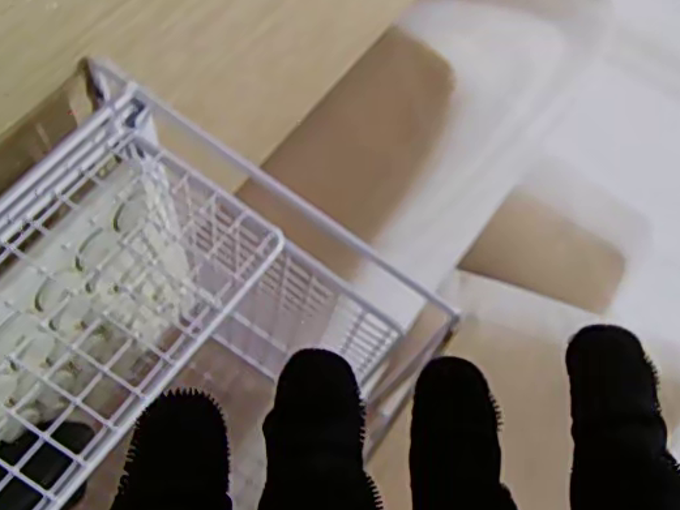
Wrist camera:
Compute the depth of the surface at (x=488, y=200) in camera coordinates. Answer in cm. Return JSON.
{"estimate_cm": 56.9}
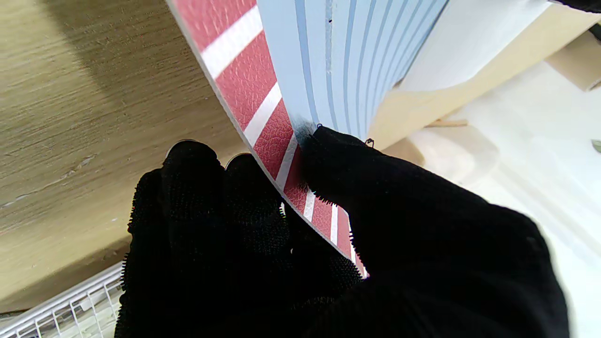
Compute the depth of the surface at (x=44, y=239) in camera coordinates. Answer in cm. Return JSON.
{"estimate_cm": 15.3}
